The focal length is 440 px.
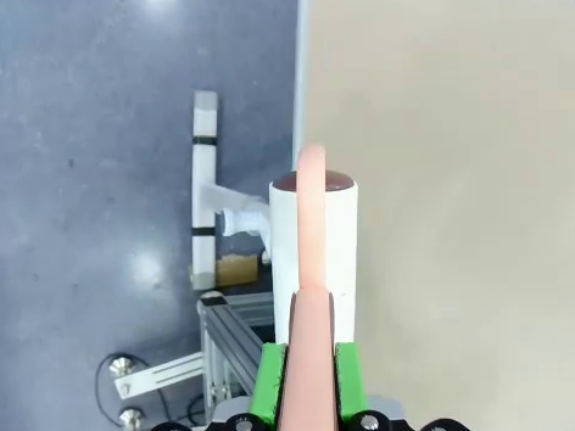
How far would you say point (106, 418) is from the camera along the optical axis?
1.133m

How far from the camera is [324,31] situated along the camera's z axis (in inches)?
10.99

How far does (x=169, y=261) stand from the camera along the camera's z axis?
3.792 ft

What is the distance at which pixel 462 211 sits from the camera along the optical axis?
13.65 inches

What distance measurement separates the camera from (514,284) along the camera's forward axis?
0.390 metres

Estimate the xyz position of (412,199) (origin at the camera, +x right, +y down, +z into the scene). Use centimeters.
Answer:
(9.4, -1.3, 32.5)

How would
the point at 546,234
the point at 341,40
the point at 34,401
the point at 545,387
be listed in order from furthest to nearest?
1. the point at 34,401
2. the point at 545,387
3. the point at 546,234
4. the point at 341,40

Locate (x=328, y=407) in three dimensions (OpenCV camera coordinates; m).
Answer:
(0.011, 0.052, 0.112)

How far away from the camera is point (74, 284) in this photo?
41.89 inches

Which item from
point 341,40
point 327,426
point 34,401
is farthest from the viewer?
point 34,401

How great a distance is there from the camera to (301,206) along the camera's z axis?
0.170 m

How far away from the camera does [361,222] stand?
31.1 centimetres

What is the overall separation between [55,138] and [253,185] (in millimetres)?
548

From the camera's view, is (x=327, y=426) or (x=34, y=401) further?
(x=34, y=401)

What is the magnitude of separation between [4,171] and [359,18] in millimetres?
1019

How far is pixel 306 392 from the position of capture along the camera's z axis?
0.384 ft

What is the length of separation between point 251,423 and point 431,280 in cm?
27.4

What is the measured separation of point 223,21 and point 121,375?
101.4cm

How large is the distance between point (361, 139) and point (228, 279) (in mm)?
933

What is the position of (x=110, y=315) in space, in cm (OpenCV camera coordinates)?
(-48.1, 26.4, 111.0)

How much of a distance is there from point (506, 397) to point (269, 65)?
1027 mm

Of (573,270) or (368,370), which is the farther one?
(573,270)

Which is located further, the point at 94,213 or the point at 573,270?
the point at 94,213
